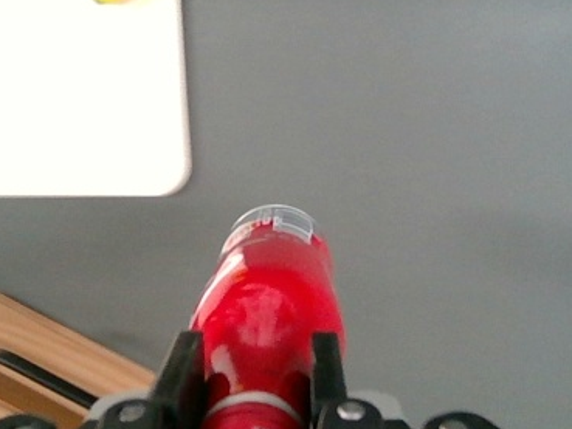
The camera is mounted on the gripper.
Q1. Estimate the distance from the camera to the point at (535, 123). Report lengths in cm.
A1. Around 54.9 centimetres.

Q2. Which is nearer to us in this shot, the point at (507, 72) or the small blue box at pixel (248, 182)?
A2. Not in frame.

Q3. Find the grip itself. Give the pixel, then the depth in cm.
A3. (247, 392), 14.2 centimetres

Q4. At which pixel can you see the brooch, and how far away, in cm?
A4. Not in the image.

